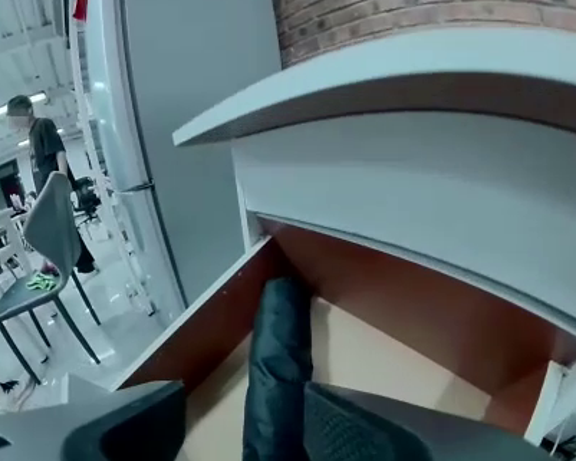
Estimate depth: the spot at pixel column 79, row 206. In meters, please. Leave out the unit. 3.569
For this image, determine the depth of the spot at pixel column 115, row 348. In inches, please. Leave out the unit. 29.0
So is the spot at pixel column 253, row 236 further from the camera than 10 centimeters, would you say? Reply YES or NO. YES
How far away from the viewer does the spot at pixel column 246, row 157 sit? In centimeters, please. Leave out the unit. 21.9
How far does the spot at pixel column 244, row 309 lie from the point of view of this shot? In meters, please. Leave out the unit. 0.255
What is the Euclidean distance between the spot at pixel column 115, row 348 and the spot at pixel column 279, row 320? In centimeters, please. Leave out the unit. 107.8
